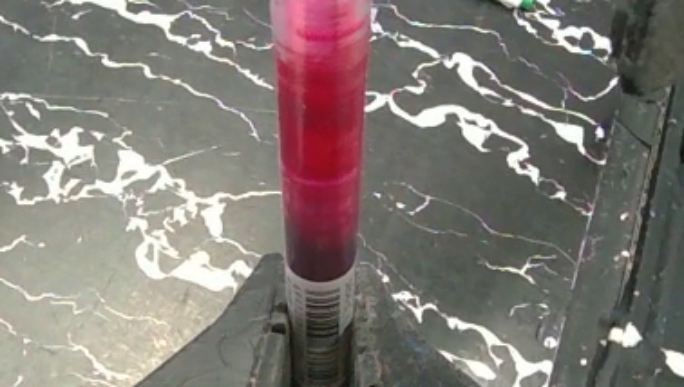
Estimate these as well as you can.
- Find the real distance, not the image one, between pixel (140, 179) and pixel (493, 35). Tell me briefly.
- 0.242 metres or so.
- Work out how far pixel (140, 179) is from the camera's viewpoint. Tell me briefly.
- Around 0.406 metres.
- Tell me the distance from the viewpoint to pixel (274, 297). Tell me briefly.
- Roughly 0.121 metres from the viewpoint.
- does pixel (493, 35) sit closer to the lens than pixel (55, 100) does
(yes/no)
- No.
- Give an estimate of the distance between pixel (498, 225) and pixel (411, 103). Tell me briefly.
- Estimated: 0.088 metres.
- distance from camera to pixel (145, 286)? Tell me briefly.
- About 0.380 metres.
